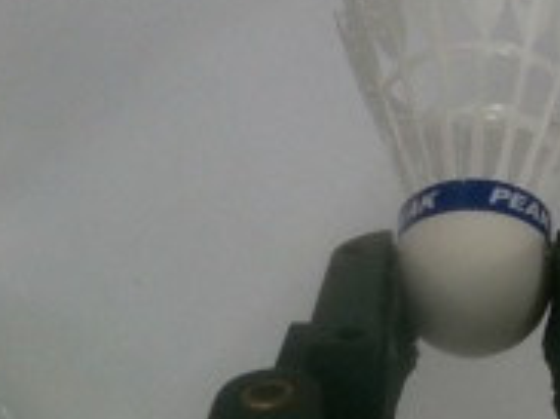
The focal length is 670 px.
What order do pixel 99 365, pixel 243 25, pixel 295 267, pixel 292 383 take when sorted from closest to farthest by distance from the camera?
pixel 292 383, pixel 99 365, pixel 295 267, pixel 243 25

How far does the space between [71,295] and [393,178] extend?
14.0 cm

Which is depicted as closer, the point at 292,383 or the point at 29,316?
the point at 292,383

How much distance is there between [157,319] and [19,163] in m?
0.08

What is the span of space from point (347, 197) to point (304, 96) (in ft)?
0.16

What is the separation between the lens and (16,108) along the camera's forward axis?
283mm

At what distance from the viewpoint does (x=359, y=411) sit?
0.243ft

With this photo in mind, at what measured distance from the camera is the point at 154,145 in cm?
28.8

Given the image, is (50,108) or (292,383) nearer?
(292,383)

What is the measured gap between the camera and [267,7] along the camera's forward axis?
31.0 centimetres

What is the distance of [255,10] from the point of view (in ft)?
1.01

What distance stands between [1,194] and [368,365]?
23.1 cm

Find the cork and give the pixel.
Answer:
(472, 292)

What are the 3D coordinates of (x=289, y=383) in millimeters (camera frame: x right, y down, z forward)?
(1, 19, 72)

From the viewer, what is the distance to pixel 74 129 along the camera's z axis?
284mm

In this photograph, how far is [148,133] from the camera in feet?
0.95

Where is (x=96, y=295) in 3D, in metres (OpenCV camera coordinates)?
(-0.068, 0.033, 0.271)

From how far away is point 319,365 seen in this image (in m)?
0.08
